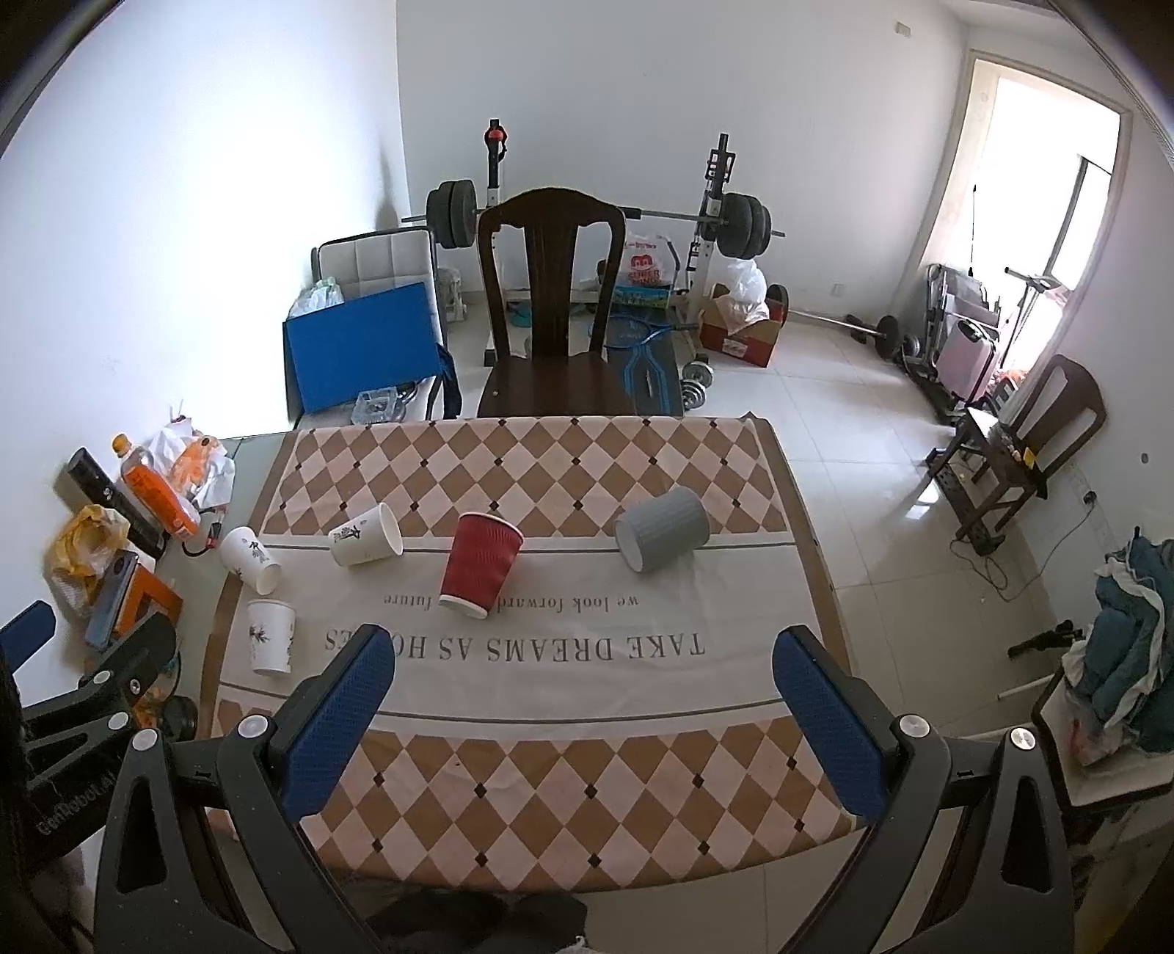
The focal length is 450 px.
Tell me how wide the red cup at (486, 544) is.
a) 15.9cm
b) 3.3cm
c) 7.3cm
c
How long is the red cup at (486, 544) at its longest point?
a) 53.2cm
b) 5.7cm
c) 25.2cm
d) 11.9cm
d
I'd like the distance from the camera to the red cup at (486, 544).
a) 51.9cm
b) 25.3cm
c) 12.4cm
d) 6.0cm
a
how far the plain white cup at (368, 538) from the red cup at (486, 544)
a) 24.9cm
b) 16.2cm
b
